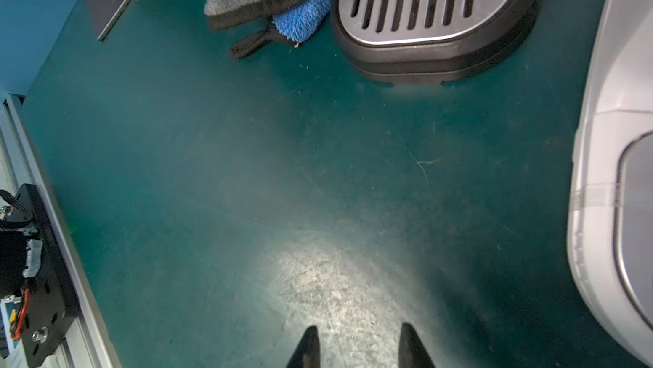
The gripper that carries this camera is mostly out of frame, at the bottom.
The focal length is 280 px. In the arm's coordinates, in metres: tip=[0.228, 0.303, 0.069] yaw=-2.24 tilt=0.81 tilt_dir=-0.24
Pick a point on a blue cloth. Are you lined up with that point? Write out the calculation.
Blue cloth: at (298, 22)
Spot straight below the gripper: (353, 354)
Error right in the picture ≈ -0.061 m
Error up in the picture ≈ 0.182 m
Picture right, in the arm's axes = (cos(yaw), sin(yaw)) = (cos(-2.24), sin(-2.24)) = (-0.620, -0.784)
Picture up, in the arm's axes = (-sin(yaw), cos(yaw)) = (0.784, -0.620)
Move = error right × picture right + error up × picture up = -0.061 × (-0.620, -0.784) + 0.182 × (0.784, -0.620) = (0.181, -0.065) m
Goal = tip + move = (0.228, 0.303) + (0.181, -0.065) = (0.409, 0.238) m
Distance to move = √(0.181² + (-0.065)²) = 0.192 m
Lined up (within 0.02 m)? 0.192 ≥ 0.02, so no
